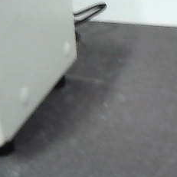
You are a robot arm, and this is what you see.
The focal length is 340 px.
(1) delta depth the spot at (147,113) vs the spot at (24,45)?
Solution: Approximately 5.4 centimeters.
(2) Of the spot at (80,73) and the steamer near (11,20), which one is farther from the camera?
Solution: The spot at (80,73).
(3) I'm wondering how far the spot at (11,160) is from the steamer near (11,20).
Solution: Approximately 13.7 centimeters.
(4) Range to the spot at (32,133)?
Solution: Approximately 38.5 centimeters.
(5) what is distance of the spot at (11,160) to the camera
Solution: Approximately 35.6 centimeters.
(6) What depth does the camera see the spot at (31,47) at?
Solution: Approximately 34.6 centimeters.
